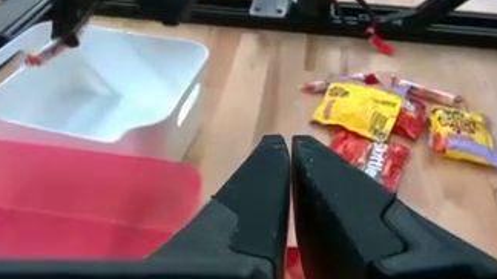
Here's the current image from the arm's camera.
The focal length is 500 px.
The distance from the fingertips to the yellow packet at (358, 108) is 42.6 centimetres.
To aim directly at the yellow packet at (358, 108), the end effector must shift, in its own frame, down.
